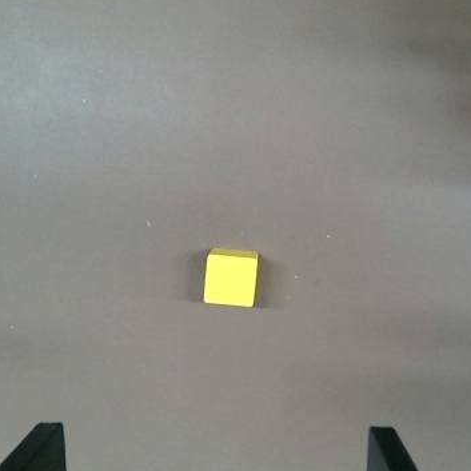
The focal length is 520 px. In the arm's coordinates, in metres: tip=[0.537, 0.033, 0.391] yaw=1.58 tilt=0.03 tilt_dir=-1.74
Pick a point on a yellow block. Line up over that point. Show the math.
Yellow block: at (231, 278)
Spot straight below the gripper: (253, 274)
Error right in the image ≈ -0.021 m
Error up in the image ≈ -0.004 m
Image right, in the arm's axes = (cos(yaw), sin(yaw)) = (cos(1.58), sin(1.58)) = (-0.009, 1.000)
Image up, in the arm's axes = (-sin(yaw), cos(yaw)) = (-1.000, -0.009)
Move = error right * image right + error up * image up = -0.021 * (-0.009, 1.000) + (-0.004) * (-1.000, -0.009) = (0.004, -0.021) m
Target = tip + move = (0.537, 0.033) + (0.004, -0.021) = (0.541, 0.012) m
Length of the move = sqrt(0.004^2 + (-0.021)^2) = 0.021 m
Lined up before moving (within 0.02 m)? 0.021 >= 0.02, so no
